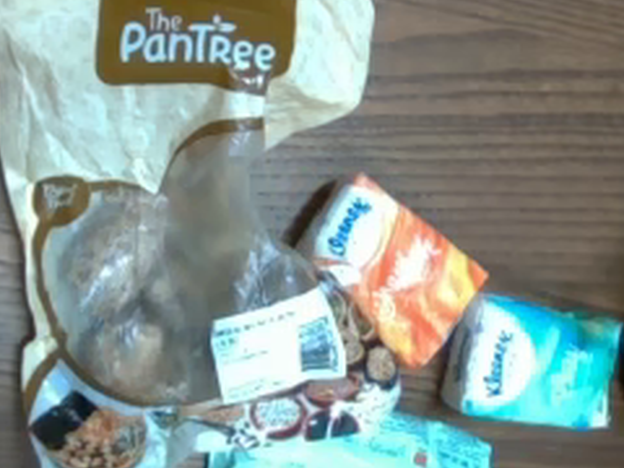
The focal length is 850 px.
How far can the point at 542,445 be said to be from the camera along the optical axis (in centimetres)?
41.2

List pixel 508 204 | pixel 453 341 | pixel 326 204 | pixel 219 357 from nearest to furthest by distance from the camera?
pixel 219 357
pixel 326 204
pixel 453 341
pixel 508 204

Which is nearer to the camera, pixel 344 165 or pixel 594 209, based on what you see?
pixel 344 165

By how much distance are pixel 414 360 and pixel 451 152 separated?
102 millimetres

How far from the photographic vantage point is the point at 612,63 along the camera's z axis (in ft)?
1.46

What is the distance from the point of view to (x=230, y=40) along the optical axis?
29.3 cm

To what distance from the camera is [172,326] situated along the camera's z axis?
12.13 inches

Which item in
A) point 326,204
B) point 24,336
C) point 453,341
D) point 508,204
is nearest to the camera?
point 24,336

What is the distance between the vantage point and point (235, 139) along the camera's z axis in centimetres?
30.1

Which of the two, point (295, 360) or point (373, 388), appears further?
point (373, 388)

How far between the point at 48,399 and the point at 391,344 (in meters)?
0.14

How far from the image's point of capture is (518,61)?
0.42 m

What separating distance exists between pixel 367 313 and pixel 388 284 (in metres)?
0.01

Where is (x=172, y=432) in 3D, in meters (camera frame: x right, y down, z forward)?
(-0.054, 0.077, 0.318)

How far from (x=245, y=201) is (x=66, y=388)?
3.87 inches

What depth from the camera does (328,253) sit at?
345 millimetres

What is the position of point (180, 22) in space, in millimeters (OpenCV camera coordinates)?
(-46, -72, 290)

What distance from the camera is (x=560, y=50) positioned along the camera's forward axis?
435mm

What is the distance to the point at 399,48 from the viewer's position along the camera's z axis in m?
0.40

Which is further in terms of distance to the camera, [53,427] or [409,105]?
[409,105]

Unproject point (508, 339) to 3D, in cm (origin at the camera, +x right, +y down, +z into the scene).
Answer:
(8.2, 4.5, 37.2)

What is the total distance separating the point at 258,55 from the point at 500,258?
174mm

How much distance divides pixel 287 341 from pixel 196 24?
0.12 m
